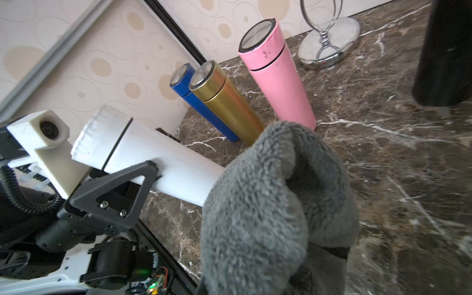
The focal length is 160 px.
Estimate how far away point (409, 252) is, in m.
0.207
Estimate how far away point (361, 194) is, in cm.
26.1
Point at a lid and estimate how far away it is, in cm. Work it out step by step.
Position in the image: (209, 78)
Edge pixels: (194, 94), (220, 67)
Size in the image = √((220 − 194)² + (94 − 67)²) = 37 px
Actual size ≈ 6.0 cm
Depth = focal length × actual size / size in the image = 160 × 6.0 / 37 = 25.9 cm
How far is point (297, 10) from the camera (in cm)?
51.4
